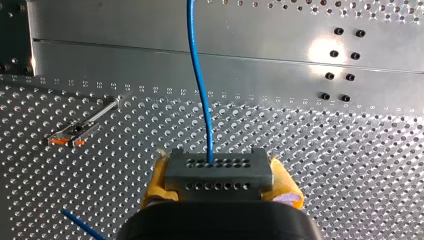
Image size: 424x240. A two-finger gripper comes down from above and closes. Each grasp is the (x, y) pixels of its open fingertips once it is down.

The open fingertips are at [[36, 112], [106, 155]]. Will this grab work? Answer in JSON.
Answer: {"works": true}

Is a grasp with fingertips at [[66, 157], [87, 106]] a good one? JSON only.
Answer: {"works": true}

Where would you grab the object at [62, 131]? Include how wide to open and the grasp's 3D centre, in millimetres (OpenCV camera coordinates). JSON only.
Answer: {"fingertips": [[41, 132], [105, 134]], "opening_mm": 66, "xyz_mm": [-146, 5, 316]}

